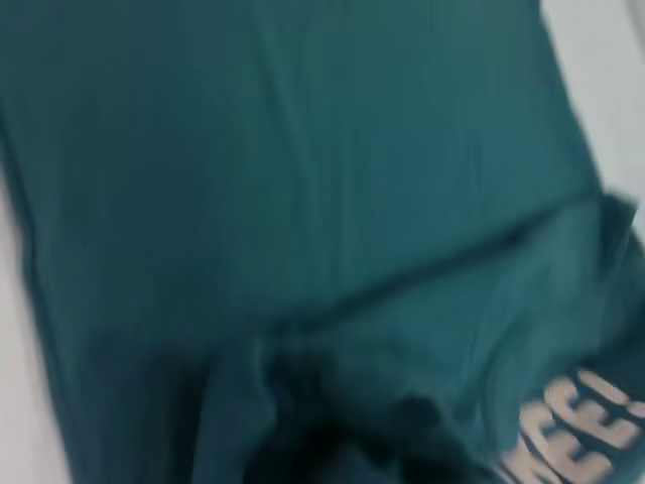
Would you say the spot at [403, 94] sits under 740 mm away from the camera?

Yes

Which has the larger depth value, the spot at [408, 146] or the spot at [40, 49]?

spot at [408, 146]

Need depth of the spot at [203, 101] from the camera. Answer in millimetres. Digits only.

269

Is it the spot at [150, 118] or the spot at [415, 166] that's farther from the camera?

spot at [415, 166]

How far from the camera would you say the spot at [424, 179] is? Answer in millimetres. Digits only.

368

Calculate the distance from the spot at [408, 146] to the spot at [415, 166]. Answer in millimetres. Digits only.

13

